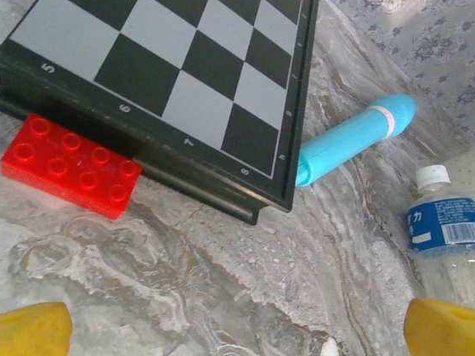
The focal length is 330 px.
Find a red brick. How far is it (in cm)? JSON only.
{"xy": [70, 164], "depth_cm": 17.2}
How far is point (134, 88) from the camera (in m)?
0.184
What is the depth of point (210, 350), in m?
0.204
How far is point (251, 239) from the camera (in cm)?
24.6
